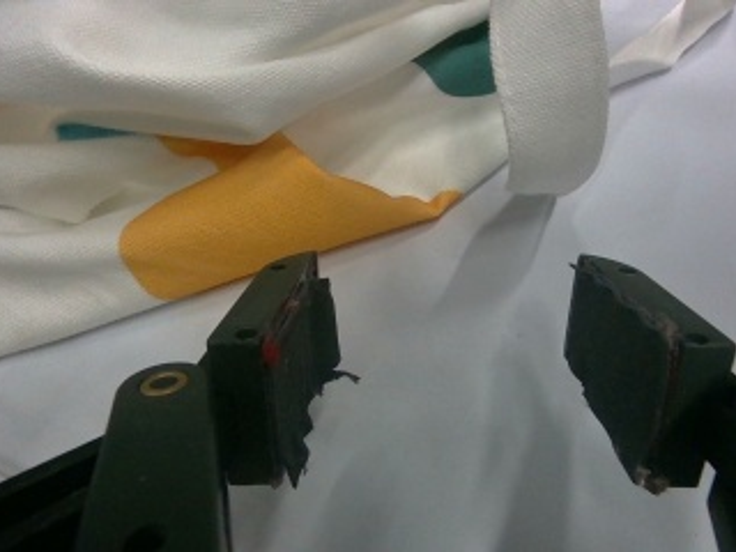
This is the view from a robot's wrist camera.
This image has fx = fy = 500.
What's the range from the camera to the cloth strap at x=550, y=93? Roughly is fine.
100 millimeters
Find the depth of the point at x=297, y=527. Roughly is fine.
109 millimeters
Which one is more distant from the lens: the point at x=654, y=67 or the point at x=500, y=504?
the point at x=654, y=67
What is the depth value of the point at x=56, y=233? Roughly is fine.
140 millimeters
